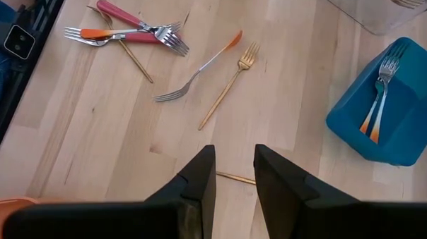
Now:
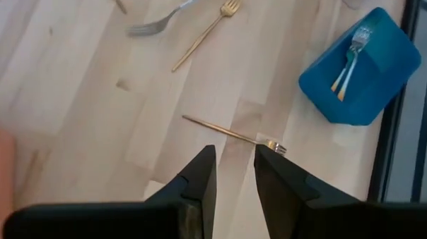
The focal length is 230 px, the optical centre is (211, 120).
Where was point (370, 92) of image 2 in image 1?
[410, 121]
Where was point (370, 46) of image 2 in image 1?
[401, 74]
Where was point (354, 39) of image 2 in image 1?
[381, 70]
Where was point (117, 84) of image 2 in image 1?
[150, 150]
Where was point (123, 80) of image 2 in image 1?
[155, 144]
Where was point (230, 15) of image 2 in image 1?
[248, 68]
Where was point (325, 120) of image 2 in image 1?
[361, 158]
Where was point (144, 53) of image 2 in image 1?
[172, 116]
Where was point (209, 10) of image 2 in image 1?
[227, 67]
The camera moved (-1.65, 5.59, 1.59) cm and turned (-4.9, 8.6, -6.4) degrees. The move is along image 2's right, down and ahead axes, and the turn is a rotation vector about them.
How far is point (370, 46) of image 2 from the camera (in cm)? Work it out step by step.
In image 1: (401, 74)
Lens distortion: small
Corrected for the turn = (401, 74) rotated by (4.9, -8.6, 6.4) degrees = (356, 77)
Disparity in y = 77 − 46 = 31 px
Pixels from centre = 77 − 120 = -43 px
Depth = (focal length × move down − pixels from centre × move ahead) / disparity = (230 × 5.59 − (-43) × 1.59) / 31 = (1285.7 − (-68.37)) / 31 = 1354.07 / 31 = 43.7 cm
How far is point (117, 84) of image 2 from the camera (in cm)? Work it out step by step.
In image 1: (150, 150)
Lens distortion: small
Corrected for the turn = (150, 150) rotated by (4.9, -8.6, 6.4) degrees = (110, 122)
Disparity in y = 122 − 84 = 38 px
Pixels from centre = 122 − 120 = 2 px
Depth = (focal length × move down − pixels from centre × move ahead) / disparity = (230 × 5.59 − 2 × 1.59) / 38 = (1285.7 − 3.18) / 38 = 1282.52 / 38 = 33.8 cm
